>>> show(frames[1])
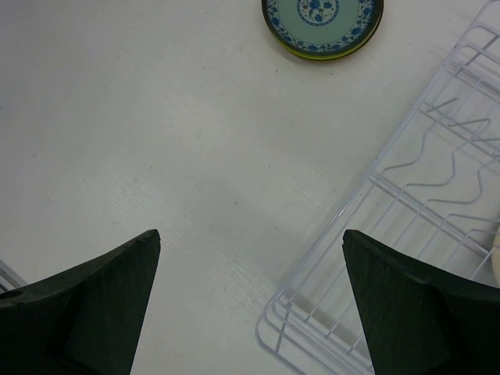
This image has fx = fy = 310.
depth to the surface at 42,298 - 71 mm
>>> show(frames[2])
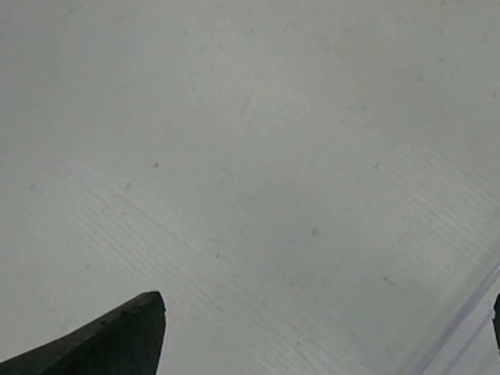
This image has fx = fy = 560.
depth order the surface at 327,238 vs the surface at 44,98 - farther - the surface at 44,98
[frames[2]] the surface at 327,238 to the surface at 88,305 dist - 185 mm
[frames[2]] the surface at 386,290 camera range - 367 mm
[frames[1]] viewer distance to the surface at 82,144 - 432 mm
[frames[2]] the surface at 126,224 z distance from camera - 424 mm
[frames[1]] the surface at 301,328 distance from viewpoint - 383 mm
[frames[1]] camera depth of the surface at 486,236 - 367 mm
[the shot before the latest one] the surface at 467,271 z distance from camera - 366 mm
